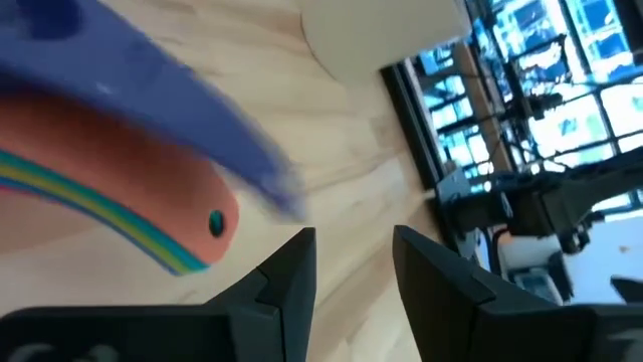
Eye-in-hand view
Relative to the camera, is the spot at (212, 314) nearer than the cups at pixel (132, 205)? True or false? true
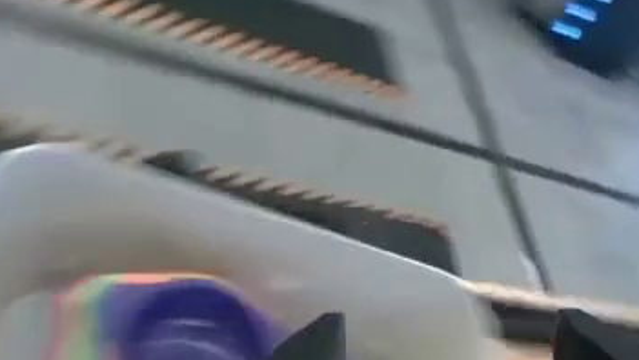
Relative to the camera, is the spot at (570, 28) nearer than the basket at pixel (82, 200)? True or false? false
